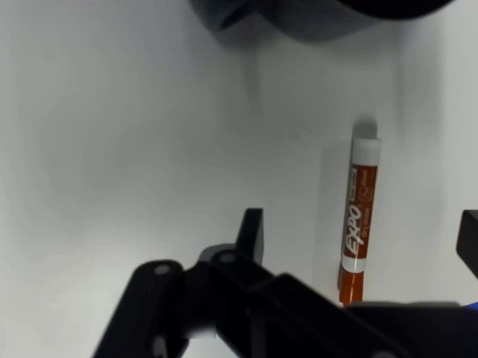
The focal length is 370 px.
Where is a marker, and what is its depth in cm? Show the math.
Pixel: (363, 199)
Edges: (344, 214), (371, 216)
Size in the image = √((371 − 344)² + (216 − 214)²) = 27 px
Real size ≈ 1.8 cm
Depth = focal length × real size / size in the image = 370 × 1.8 / 27 = 24.7 cm
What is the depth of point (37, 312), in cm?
20.8
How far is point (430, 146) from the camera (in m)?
0.26
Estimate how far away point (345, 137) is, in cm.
24.1
